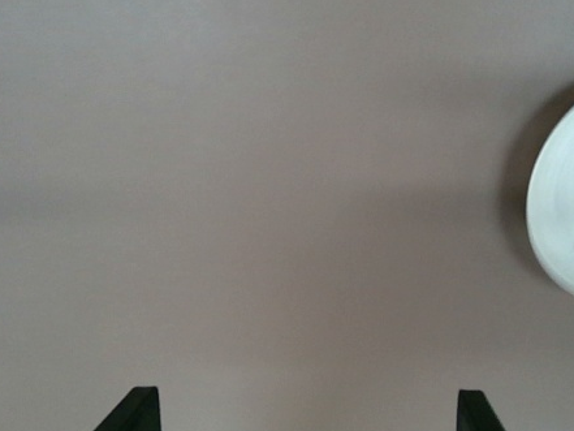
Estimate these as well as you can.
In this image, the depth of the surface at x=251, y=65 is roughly 45 centimetres.
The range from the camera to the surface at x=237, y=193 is 49 centimetres.
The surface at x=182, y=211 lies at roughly 50 centimetres from the camera.
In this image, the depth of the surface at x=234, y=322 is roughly 54 centimetres.
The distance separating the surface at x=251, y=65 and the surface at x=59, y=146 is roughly 19 centimetres.
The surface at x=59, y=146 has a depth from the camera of 49 centimetres.
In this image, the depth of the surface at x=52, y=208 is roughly 51 centimetres.
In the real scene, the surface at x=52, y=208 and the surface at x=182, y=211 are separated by 13 centimetres, point to point.
